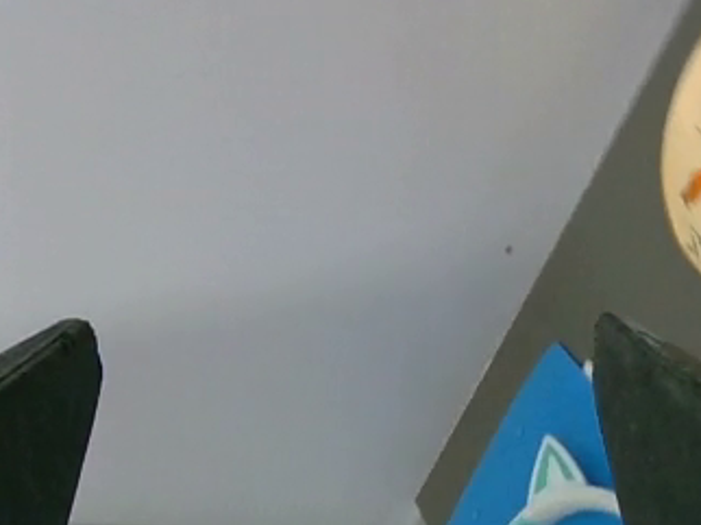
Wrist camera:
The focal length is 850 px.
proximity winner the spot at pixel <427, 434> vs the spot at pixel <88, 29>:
The spot at pixel <88, 29>.
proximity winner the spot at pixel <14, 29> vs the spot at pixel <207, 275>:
The spot at pixel <14, 29>.
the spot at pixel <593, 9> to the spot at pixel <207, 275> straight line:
0.333 metres.
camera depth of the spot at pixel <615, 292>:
0.623 metres.
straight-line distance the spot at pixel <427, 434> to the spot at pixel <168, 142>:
0.375 metres.
